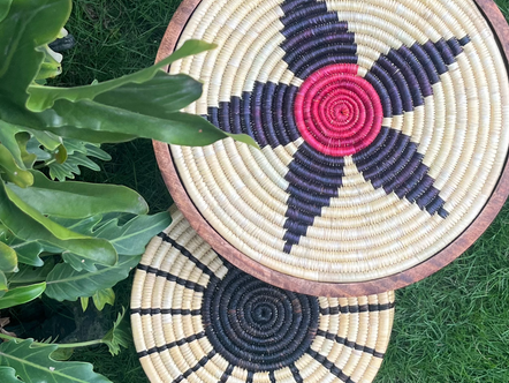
depth of the lobed leaf at pixel 100,88 (m):
0.796
camera-to-wooden rim of table distance (m):
1.176
depth reading for the large green leaf at pixel 134,125 (m):
0.818
